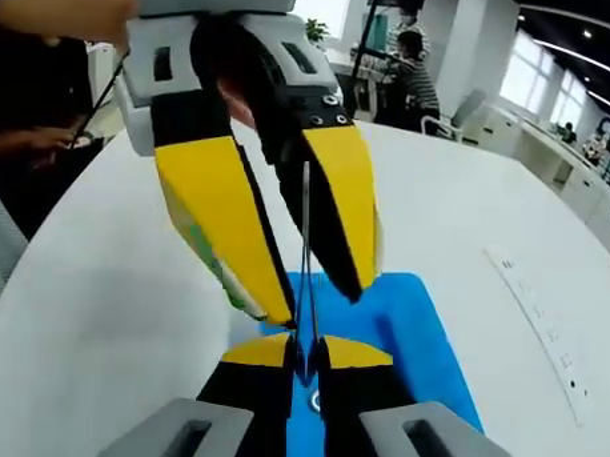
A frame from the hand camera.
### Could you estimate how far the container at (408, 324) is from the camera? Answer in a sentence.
The distance from the camera to the container at (408, 324) is 20.1 centimetres.

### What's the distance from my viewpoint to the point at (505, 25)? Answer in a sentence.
Relative to the camera, the point at (505, 25) sits at a depth of 245.4 centimetres.

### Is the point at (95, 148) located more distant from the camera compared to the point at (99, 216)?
Yes.

